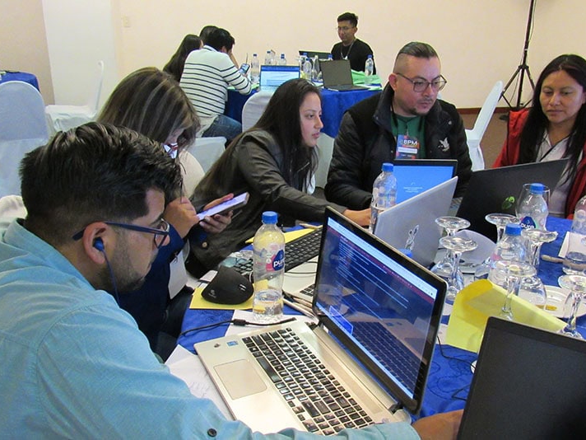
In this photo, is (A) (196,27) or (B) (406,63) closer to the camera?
(B) (406,63)

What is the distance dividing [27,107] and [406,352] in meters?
3.90

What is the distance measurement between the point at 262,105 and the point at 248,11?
3.57m

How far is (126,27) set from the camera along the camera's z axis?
671 centimetres

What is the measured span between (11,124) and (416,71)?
3.17 m

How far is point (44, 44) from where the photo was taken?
22.1ft

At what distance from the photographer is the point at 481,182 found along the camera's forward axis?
170cm

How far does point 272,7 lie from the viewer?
23.6 ft

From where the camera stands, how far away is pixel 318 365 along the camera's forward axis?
47.7 inches

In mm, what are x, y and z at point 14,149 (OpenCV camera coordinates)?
(-2196, -555, 4093)

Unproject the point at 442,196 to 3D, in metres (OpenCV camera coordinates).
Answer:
(0.47, -0.07, 1.62)

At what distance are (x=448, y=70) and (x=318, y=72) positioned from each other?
11.7 ft

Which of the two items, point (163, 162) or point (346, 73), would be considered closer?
point (163, 162)

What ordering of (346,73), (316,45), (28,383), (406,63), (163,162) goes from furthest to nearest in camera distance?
(316,45) > (346,73) > (406,63) > (163,162) > (28,383)

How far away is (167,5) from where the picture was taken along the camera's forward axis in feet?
22.2

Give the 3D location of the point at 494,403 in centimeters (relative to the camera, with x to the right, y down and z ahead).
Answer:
(33, 30, 85)

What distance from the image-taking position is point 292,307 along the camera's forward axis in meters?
1.47

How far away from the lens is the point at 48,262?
89 cm

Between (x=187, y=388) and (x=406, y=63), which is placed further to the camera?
(x=406, y=63)

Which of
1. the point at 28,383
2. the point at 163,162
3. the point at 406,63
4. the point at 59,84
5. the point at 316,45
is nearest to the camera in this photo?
the point at 28,383

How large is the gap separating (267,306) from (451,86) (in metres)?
7.89

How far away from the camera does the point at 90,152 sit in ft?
3.09

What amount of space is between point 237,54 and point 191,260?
224 inches
